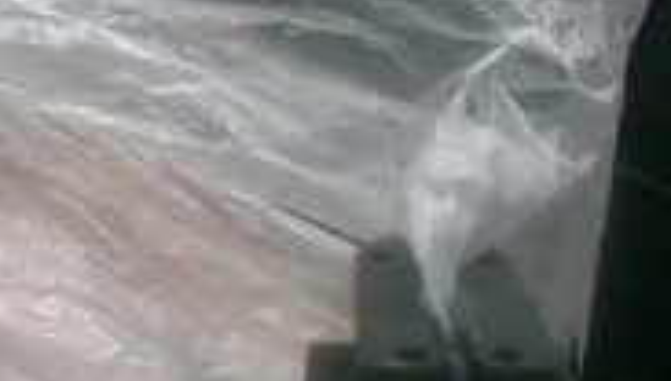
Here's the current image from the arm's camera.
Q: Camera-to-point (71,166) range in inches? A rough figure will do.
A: Roughly 6 in.
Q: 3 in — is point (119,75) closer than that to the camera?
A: No
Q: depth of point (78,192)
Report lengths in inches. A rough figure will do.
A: It's roughly 6 in from the lens.
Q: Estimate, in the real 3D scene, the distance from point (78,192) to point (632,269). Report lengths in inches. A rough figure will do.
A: ~71 in
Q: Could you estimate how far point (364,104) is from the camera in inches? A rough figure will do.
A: That's 6 in.
